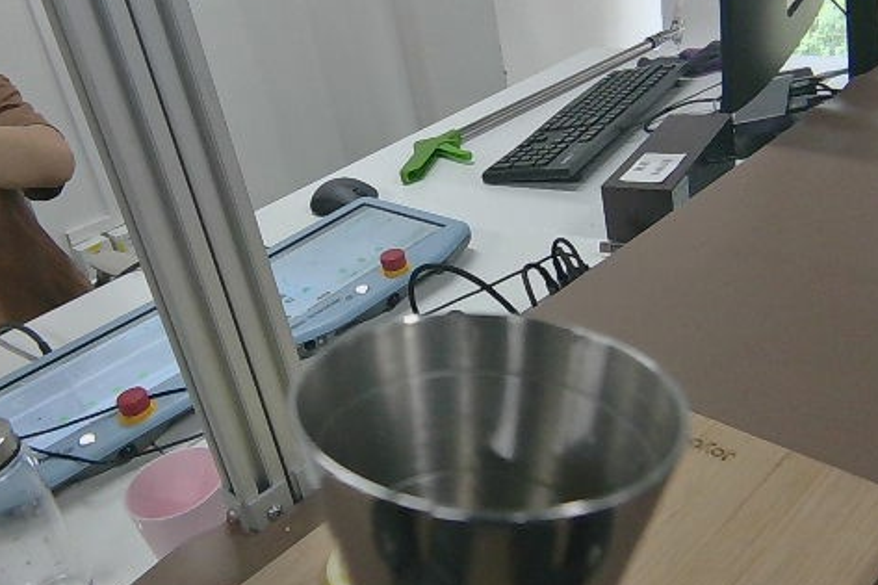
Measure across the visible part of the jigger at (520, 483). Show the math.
Physical size: about 6.6 cm
Opposite edges: (320, 483), (663, 483)
Apparent size = 663 - 320 = 343 px
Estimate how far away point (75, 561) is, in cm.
62.7
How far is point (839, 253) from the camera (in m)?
0.671
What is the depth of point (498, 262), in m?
0.982
